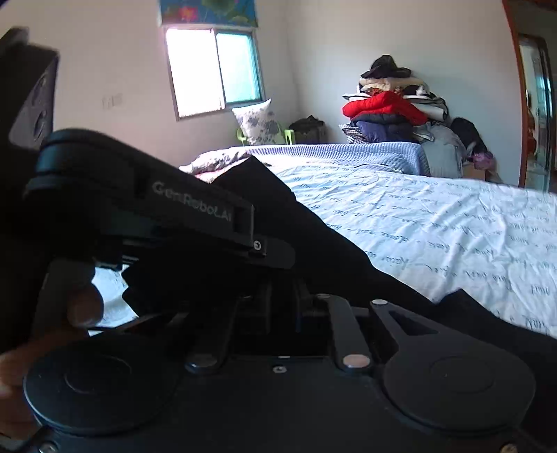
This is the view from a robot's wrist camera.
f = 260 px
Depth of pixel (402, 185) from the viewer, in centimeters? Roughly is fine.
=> approx. 66 cm
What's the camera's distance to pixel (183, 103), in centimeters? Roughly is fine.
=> approx. 212 cm
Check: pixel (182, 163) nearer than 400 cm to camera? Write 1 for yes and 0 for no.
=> 1
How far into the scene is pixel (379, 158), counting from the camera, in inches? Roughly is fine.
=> approx. 42 in
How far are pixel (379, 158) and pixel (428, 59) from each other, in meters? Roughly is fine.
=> approx. 1.66 m
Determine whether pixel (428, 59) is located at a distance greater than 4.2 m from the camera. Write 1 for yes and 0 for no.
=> 0
